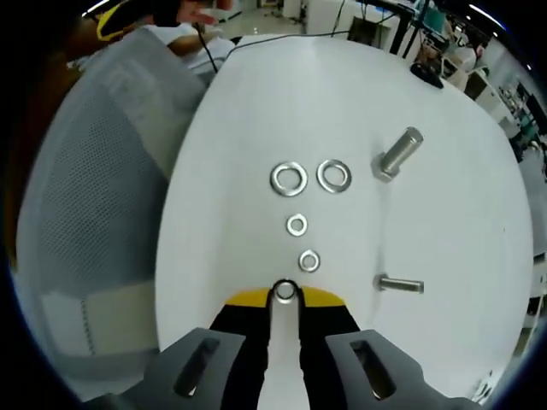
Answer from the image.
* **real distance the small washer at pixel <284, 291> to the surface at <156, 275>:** 0.128 m.
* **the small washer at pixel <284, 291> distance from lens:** 0.140 m.
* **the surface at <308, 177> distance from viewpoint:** 0.169 m.
